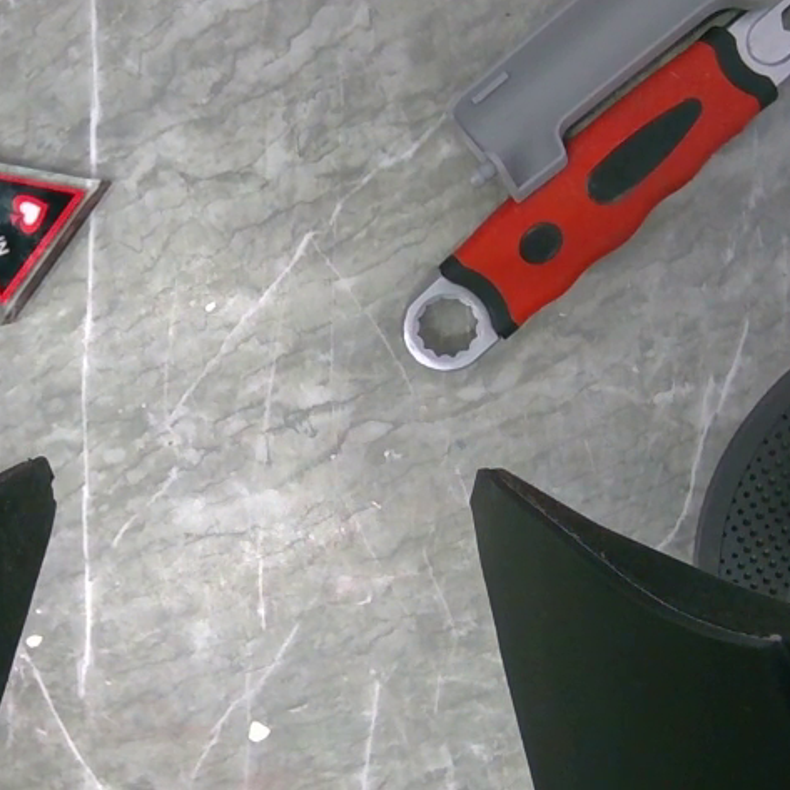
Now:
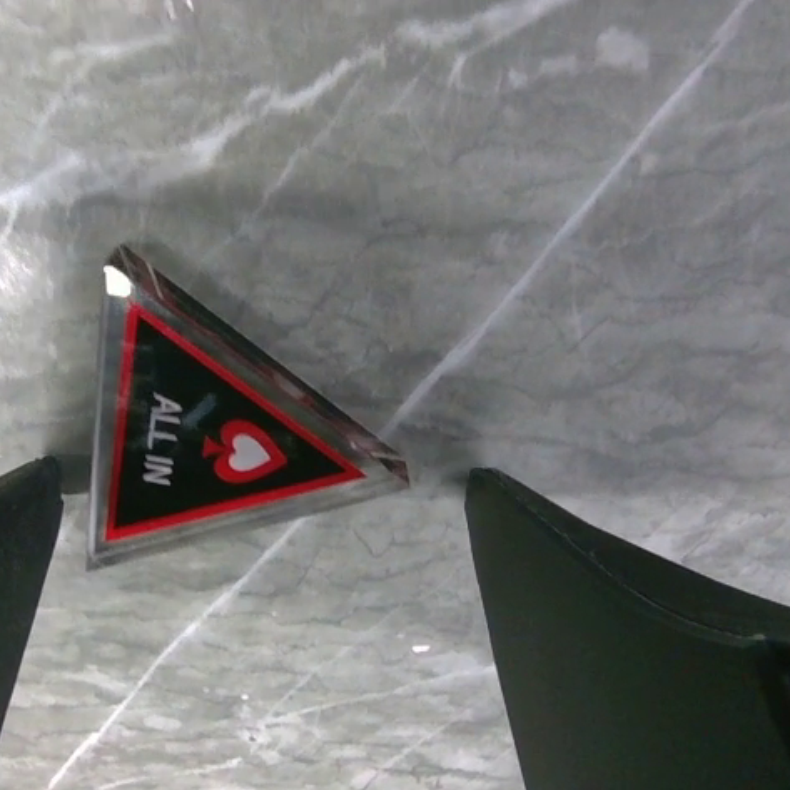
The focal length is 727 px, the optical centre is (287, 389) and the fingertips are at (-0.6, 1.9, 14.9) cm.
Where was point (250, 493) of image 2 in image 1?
[44, 233]
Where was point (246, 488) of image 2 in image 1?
[40, 231]
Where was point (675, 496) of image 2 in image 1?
[258, 117]
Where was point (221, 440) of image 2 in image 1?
[15, 211]
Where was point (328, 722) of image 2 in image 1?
[202, 402]
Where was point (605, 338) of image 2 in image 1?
[149, 61]
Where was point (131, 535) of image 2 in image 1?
[11, 293]
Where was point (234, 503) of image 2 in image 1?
[42, 245]
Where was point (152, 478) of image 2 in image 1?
[0, 252]
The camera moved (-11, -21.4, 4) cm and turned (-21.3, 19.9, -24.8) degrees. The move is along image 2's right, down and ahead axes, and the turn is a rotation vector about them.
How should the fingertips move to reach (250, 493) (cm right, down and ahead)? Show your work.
In image 1: (44, 233)
Lens distortion: small
Without the rotation = (44, 233) rotated by (21.3, -19.9, 24.8) degrees = (-170, -368)
Parallax in y = -368 - 493 = -861 px
Pixels from centre = -368 - 389 = -757 px
Depth = (focal length * move down - pixels from centre * move ahead) / parallax = (727 * (-21.4) - (-757) * 4) / (-861) = (-15557.8 - (-3028)) / (-861) = -12529.8 / (-861) = 14.6 cm
Right of the camera = (x - centre x) * depth / focal length = (250 - 287) * 14.6 / 727 = -0.7 cm
Down from the camera = (y - centre y) * depth / focal length = (493 - 389) * 14.6 / 727 = 2.1 cm
Offset = (right, down, depth) - fingertips = (-0.7, 2.1, 14.6) - (-0.6, 1.9, 14.9) = (-0.1, 0.2, -0.3) cm
Is that point where the fingertips would close? yes
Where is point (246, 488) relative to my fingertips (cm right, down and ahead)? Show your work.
In image 1: (40, 231)
Lens distortion: small
Without the rotation = (40, 231) rotated by (21.3, -19.9, 24.8) degrees = (-176, -376)
Parallax in y = -376 - 488 = -864 px
Pixels from centre = -376 - 389 = -765 px
Depth = (focal length * move down - pixels from centre * move ahead) / parallax = (727 * (-21.4) - (-765) * 4) / (-864) = (-15557.8 - (-3060)) / (-864) = -12497.8 / (-864) = 14.5 cm
Right of the camera = (x - centre x) * depth / focal length = (246 - 287) * 14.5 / 727 = -0.8 cm
Down from the camera = (y - centre y) * depth / focal length = (488 - 389) * 14.5 / 727 = 2.0 cm
Offset = (right, down, depth) - fingertips = (-0.8, 2.0, 14.5) - (-0.6, 1.9, 14.9) = (-0.2, 0.1, -0.4) cm
Is that point where the fingertips would close? yes
